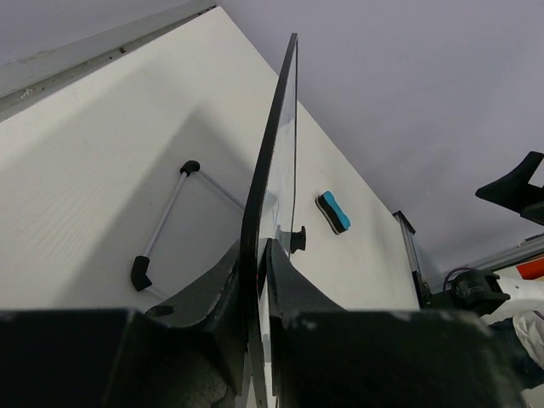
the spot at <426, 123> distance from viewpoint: 0.804 metres
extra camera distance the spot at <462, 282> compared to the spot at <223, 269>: 0.587 metres
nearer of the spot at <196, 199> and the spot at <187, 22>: The spot at <196, 199>
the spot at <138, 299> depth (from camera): 0.239 metres
